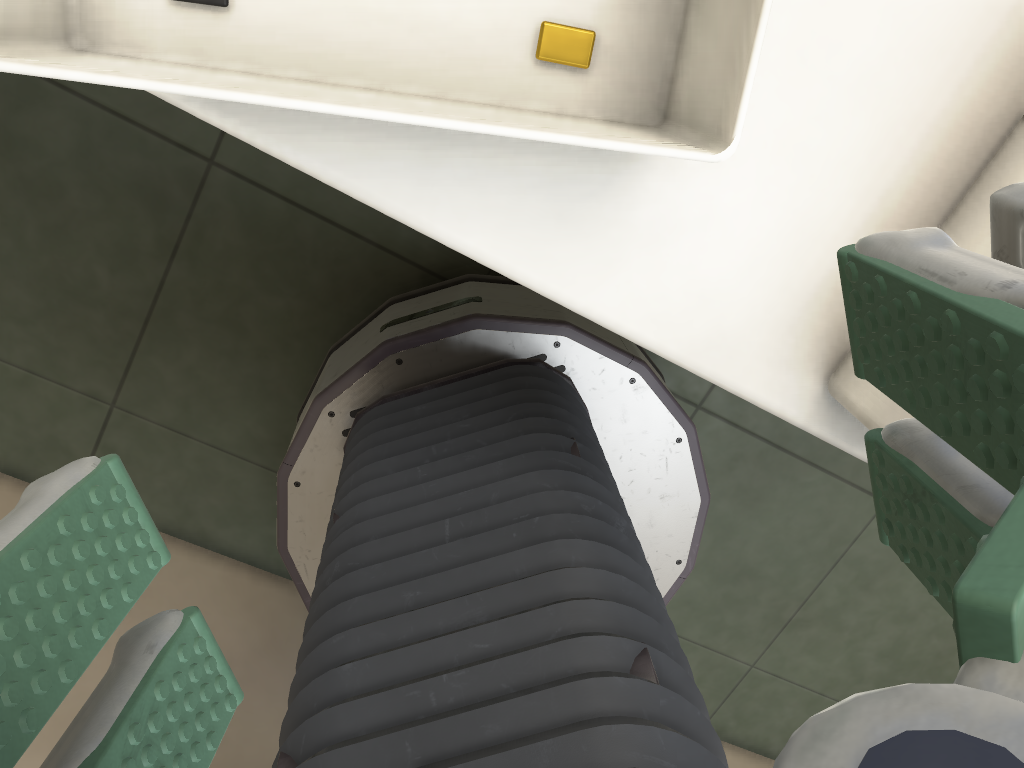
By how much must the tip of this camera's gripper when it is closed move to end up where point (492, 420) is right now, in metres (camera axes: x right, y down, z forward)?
(-0.020, 0.022, 0.729)

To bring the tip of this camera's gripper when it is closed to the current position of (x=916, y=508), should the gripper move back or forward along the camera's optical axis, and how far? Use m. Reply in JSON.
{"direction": "back", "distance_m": 0.018}

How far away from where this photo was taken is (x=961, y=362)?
0.284 ft

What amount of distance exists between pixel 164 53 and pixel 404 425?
1.831 feet

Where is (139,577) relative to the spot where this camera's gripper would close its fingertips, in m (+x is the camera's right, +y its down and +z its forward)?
(-0.057, 0.012, -0.006)

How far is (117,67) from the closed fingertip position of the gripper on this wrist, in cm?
28.9

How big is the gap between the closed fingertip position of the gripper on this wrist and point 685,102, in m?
0.306

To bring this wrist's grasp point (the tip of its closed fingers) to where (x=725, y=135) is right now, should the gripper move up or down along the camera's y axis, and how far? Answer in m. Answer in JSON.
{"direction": "up", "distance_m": 0.119}

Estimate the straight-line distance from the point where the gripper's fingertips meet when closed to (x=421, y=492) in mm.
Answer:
642

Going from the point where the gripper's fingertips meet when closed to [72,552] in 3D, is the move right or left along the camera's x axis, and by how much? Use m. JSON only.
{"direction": "left", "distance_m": 0.060}

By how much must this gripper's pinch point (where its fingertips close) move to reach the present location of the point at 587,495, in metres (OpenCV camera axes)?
(0.067, 0.080, 0.569)

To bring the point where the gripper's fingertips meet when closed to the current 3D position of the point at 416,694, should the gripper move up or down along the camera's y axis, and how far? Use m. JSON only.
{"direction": "down", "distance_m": 0.186}

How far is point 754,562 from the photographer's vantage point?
1.464m

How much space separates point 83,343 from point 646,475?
2.809 feet

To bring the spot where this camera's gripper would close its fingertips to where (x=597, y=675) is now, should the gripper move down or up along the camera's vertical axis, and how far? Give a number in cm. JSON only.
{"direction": "down", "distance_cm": 16.4}

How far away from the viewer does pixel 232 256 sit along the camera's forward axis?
1.162 meters

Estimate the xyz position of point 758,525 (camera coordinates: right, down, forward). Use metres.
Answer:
(0.445, 0.255, 1.432)

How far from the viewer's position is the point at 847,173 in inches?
17.24

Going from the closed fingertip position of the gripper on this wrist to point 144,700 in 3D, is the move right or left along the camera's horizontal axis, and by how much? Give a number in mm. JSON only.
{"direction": "left", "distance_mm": 53}

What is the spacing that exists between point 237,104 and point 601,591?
1.319 ft
